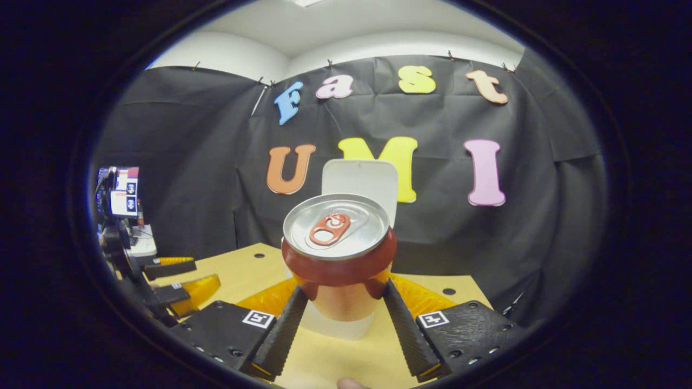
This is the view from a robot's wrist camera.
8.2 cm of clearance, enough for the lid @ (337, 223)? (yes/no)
Yes
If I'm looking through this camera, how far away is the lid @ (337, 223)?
From the lens, the lid @ (337, 223) is about 8.8 cm away.
